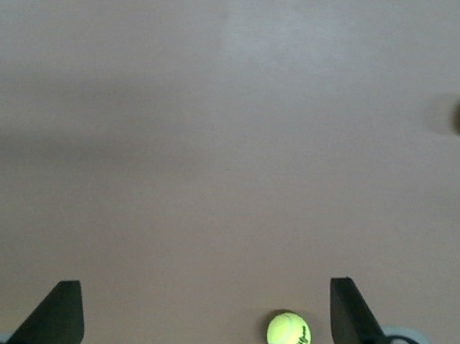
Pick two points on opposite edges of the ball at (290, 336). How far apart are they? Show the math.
Real size ≈ 6.5 cm
Opposite edges: (267, 336), (310, 336)
Apparent size = 310 − 267 = 43 px
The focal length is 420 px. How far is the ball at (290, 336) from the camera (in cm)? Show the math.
Depth = focal length × real size / apparent size = 420 × 6.5 / 43 = 63.5 cm
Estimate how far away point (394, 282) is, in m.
0.70
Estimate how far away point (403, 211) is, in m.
0.68
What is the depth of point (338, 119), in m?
0.64
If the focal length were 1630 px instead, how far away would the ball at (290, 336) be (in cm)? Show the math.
Depth = focal length × real size / apparent size = 1630 × 6.5 / 43 = 246.4 cm
